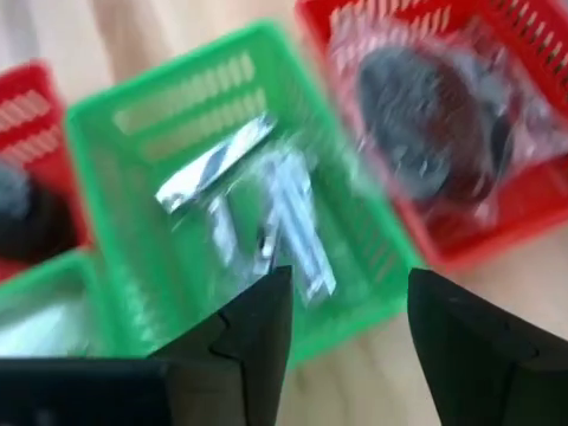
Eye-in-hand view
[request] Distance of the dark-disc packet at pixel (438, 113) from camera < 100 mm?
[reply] no
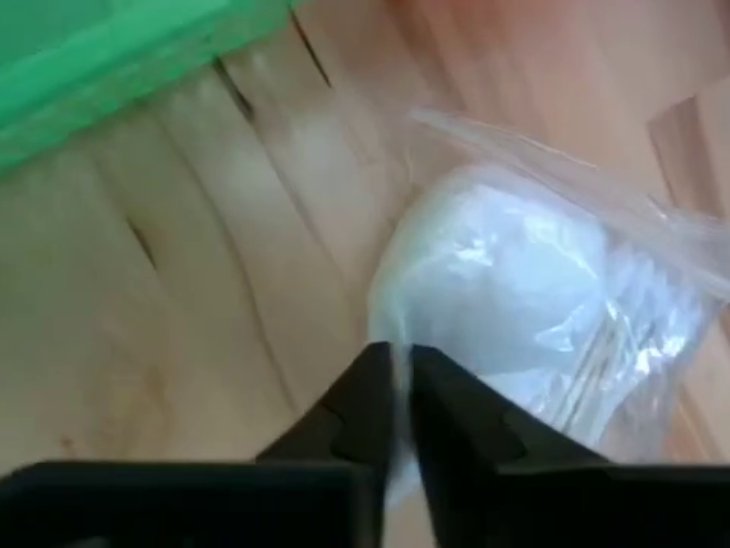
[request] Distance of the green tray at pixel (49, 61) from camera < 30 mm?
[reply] no
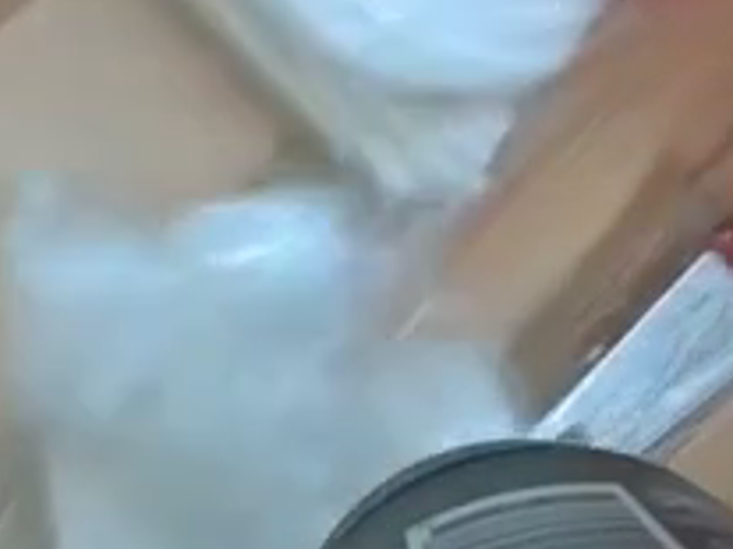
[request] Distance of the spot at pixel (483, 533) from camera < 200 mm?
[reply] yes
